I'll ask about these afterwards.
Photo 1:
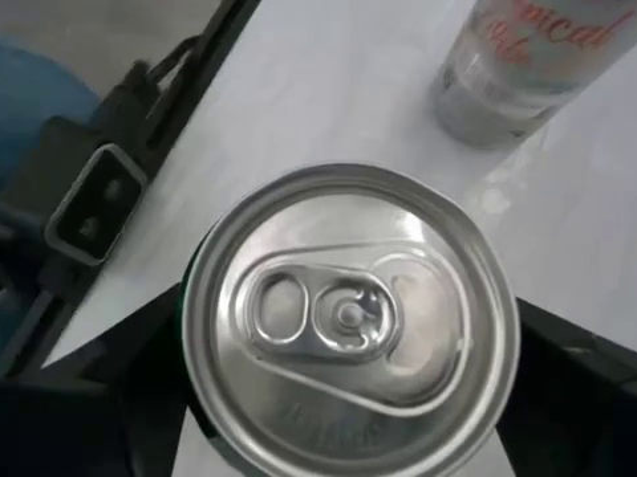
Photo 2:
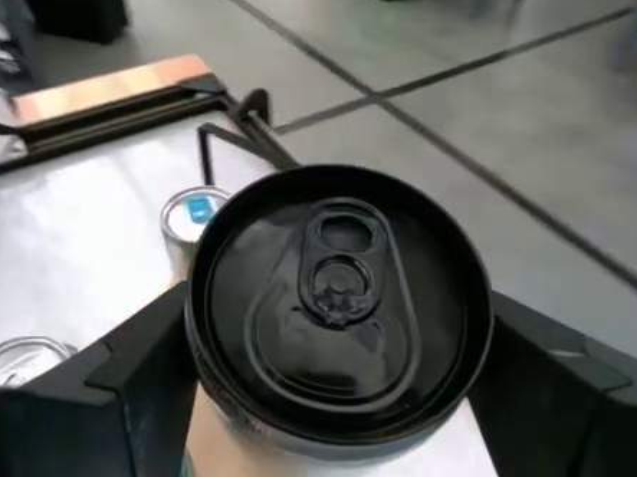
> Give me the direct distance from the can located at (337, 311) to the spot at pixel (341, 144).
Approximately 2.138 m.
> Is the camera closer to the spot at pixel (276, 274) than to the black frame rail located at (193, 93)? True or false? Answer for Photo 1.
true
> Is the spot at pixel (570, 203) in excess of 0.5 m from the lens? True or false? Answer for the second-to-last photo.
false
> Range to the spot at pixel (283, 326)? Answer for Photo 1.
0.079 m, roughly.
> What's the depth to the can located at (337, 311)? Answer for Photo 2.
Maybe 0.088 m.
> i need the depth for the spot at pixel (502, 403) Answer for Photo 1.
0.075 m, roughly.
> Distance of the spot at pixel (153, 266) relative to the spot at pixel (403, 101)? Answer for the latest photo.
About 2.197 m, straight-line.
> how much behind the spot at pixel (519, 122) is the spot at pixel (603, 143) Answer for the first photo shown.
0.041 m farther.
